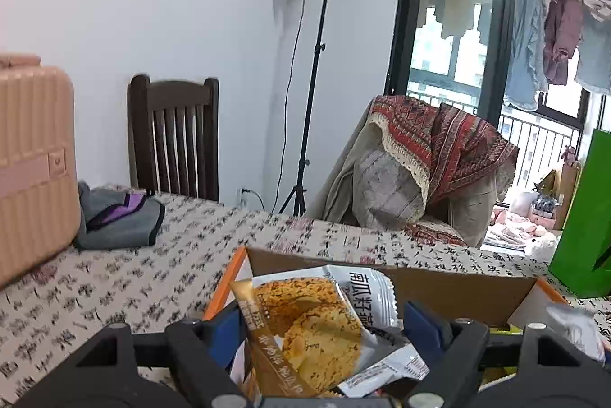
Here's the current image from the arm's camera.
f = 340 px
Would the grey pouch be in the half of this photo touching the neighbouring image if the neighbour went on the left? Answer: Yes
A person stands opposite the camera, facing it. Is 'reach right from the biscuit packet @ (307, 338)' the right advice for getting the grey pouch? Answer: Yes
In the OpenGL convention, where the camera looks down the negative z axis, which object has a z value nearer to zero, the grey pouch or the biscuit packet @ (307, 338)? Answer: The biscuit packet
Leaving out the nearer of the grey pouch and the biscuit packet @ (307, 338) to the camera, is the biscuit packet @ (307, 338) the one left? Answer: No
Turned upside down by a half turn, would the image show the patterned cloth @ (72, 285) in its right half? Answer: Yes
